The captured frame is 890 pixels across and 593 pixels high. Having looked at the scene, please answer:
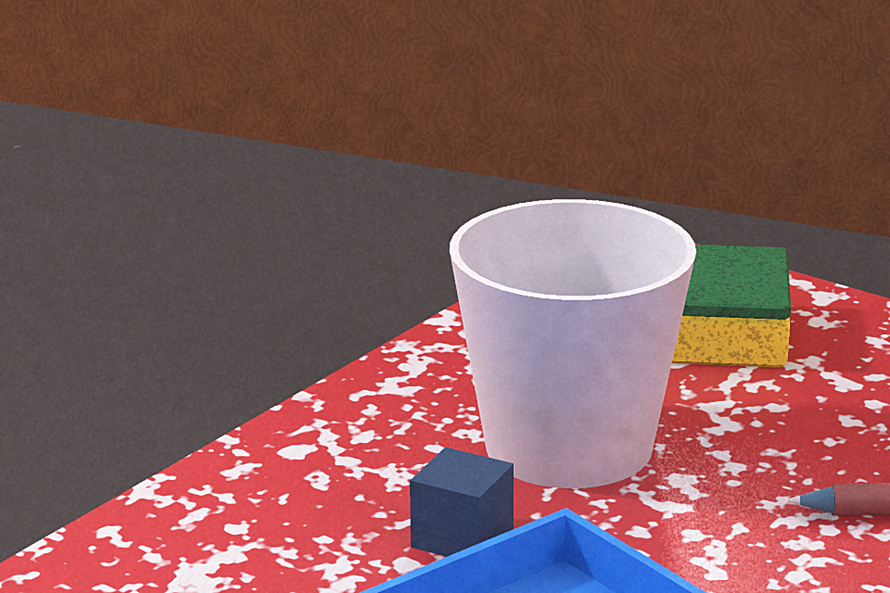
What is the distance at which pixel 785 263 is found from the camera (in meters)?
1.003

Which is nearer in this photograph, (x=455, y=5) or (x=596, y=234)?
(x=596, y=234)

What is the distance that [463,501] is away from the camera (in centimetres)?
84.0

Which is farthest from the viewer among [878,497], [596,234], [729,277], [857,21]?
[857,21]

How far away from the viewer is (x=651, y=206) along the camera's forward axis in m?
1.128

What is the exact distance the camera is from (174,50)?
1474 mm

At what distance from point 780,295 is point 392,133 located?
0.498 meters

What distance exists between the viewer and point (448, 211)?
3.686 feet

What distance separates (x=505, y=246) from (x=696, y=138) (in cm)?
46.3

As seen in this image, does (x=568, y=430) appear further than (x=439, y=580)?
Yes

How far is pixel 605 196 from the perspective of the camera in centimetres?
113.8

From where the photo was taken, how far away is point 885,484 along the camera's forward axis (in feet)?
2.867

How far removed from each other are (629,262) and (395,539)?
0.142 m

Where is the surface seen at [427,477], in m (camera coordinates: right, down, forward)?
(-0.006, 0.062, 0.849)

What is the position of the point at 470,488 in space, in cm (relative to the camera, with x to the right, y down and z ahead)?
(0.9, 6.5, 84.1)

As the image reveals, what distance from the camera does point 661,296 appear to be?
861 mm

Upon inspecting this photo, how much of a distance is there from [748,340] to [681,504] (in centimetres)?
11.2
